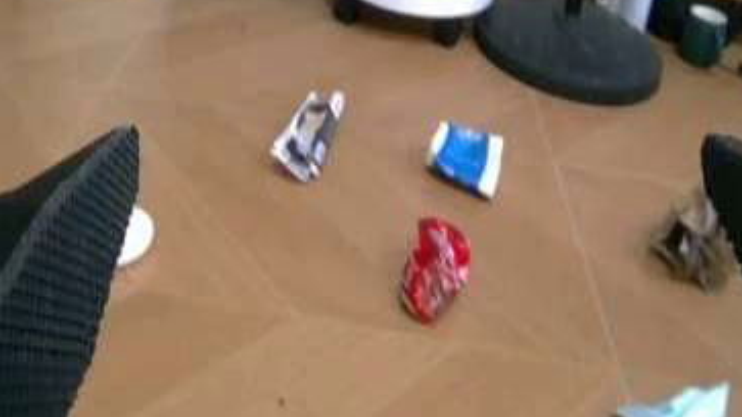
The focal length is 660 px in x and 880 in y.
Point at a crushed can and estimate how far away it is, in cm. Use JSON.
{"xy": [436, 268], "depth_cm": 83.6}
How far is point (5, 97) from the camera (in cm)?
110.0
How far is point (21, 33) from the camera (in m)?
1.268
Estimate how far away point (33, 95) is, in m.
1.111
